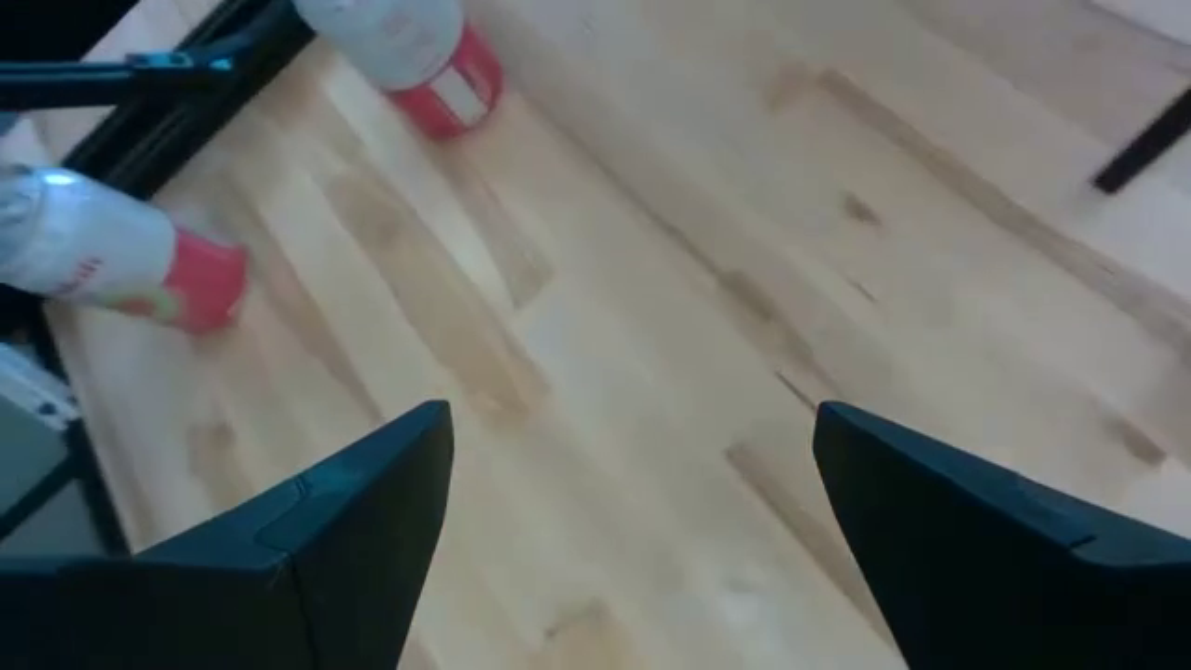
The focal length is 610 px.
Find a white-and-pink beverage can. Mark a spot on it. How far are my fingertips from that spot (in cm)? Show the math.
Where the fingertips would meet: pixel (652, 435), depth ~ 10.9 cm
White-and-pink beverage can: pixel (97, 250), depth ~ 31.1 cm
Ahead = object depth - fingertip depth = 31.1 - 10.9 = 20.2 cm
Right of the fingertips ~ -26.7 cm
Down from the fingertips ~ -6.1 cm
Distance = sqrt(ahead**2 + right**2 + down**2) = sqrt(20.2**2 + (-26.7)**2 + (-6.1)**2) = 34.0 cm
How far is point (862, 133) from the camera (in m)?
0.305
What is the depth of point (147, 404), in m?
0.406
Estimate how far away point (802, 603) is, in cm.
26.1
